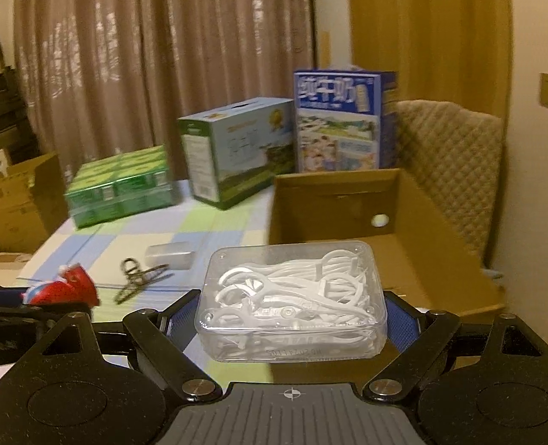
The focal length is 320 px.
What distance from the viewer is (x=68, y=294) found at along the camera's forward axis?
171mm

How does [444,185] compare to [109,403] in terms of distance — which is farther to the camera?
[444,185]

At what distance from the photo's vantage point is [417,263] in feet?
1.450

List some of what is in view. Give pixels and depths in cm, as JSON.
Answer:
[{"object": "open brown cardboard box", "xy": [425, 239], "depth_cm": 40.3}]

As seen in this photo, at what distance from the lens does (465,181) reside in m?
0.753

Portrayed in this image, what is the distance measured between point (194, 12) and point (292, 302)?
5.512 feet

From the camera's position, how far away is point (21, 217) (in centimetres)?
105.7

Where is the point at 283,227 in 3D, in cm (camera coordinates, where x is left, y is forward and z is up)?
(-1.6, 54.6, -0.8)

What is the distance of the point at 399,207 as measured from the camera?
1.663ft

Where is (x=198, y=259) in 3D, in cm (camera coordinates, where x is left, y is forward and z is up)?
(13.2, 54.6, -6.5)

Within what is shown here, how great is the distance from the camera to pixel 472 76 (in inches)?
26.82

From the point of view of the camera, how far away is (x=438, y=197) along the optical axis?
78.1 cm

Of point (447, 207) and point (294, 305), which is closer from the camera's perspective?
point (294, 305)

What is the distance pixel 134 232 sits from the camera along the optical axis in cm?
64.4

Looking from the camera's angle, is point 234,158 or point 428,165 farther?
point 428,165

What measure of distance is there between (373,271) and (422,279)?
13.42 inches

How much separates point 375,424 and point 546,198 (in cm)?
88.6

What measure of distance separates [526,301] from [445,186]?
43.3 centimetres
